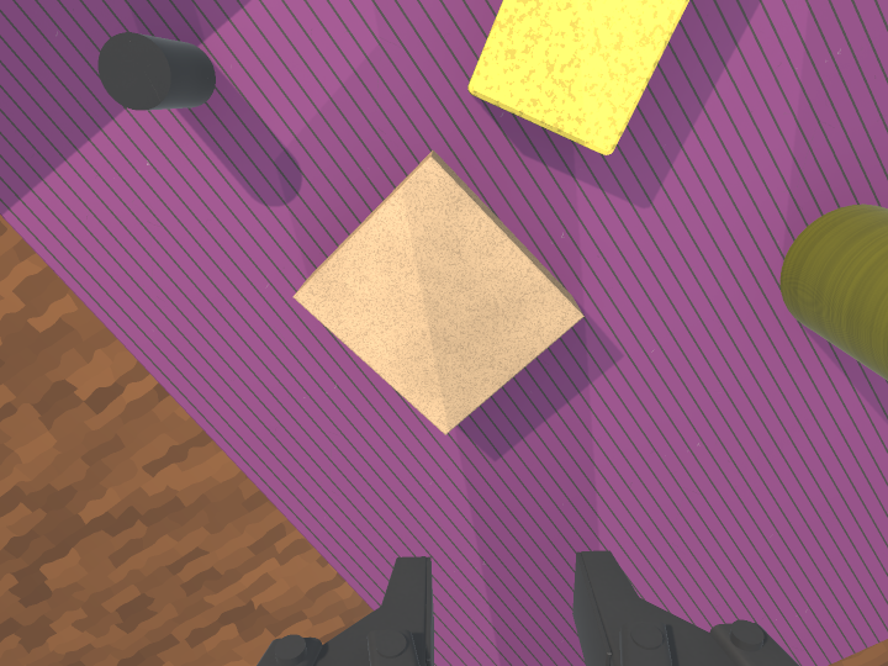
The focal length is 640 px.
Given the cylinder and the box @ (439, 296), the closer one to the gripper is the box.
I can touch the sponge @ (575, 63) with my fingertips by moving 1.9 inches right, 3.7 inches up and 8.1 inches forward.
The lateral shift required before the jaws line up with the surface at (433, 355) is 0.5 inches left.
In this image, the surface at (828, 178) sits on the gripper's right.
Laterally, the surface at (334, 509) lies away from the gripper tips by 3.0 inches left.
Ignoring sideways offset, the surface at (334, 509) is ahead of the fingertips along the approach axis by 9.4 inches.
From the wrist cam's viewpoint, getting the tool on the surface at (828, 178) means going up.
